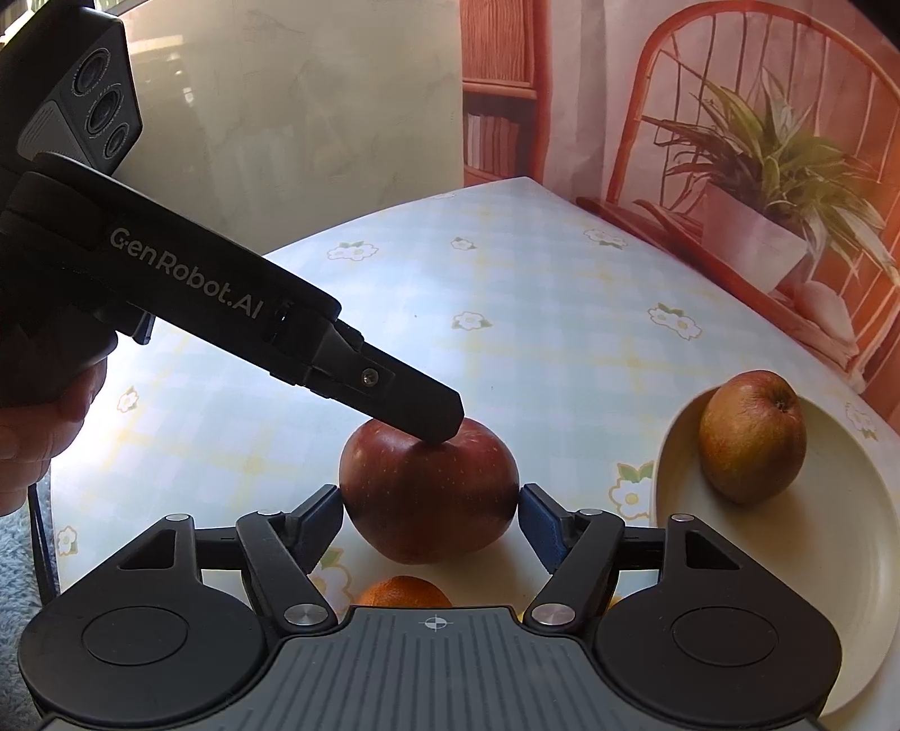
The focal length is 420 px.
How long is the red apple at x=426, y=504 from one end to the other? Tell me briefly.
5.5 cm, roughly.
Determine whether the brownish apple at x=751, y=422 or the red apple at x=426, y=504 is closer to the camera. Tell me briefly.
The nearer one is the red apple.
